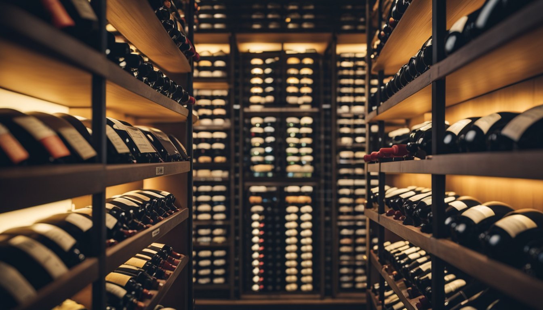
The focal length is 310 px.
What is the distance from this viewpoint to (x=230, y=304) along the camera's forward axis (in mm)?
3199

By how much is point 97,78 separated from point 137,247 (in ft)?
2.06

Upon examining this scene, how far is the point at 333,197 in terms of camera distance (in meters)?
3.28

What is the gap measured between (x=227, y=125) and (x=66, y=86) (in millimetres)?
2249

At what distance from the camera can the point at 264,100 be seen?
3.41 meters

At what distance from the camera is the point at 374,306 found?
2221 millimetres

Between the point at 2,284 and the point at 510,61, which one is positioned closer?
the point at 2,284

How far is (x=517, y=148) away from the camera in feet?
2.67

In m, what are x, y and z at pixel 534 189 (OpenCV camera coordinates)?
(1.01, 0.13, 1.20)

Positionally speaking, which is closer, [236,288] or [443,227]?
[443,227]

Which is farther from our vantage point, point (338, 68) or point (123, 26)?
point (338, 68)

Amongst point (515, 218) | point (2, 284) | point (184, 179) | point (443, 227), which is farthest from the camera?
point (184, 179)

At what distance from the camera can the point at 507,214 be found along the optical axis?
3.45ft

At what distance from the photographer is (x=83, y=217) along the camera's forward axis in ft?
3.43

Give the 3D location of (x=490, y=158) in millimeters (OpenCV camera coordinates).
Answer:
(560, 10, 798)

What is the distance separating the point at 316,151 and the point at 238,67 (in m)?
1.25

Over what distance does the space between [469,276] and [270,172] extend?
2180 millimetres

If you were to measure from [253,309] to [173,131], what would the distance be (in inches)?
81.8

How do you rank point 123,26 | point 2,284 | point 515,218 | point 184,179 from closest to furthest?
point 2,284, point 515,218, point 123,26, point 184,179

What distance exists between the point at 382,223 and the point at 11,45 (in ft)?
5.90

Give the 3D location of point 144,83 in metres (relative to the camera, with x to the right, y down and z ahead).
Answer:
(-0.52, -0.29, 1.28)

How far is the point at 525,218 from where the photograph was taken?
0.89 metres

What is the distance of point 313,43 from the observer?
3.52 m
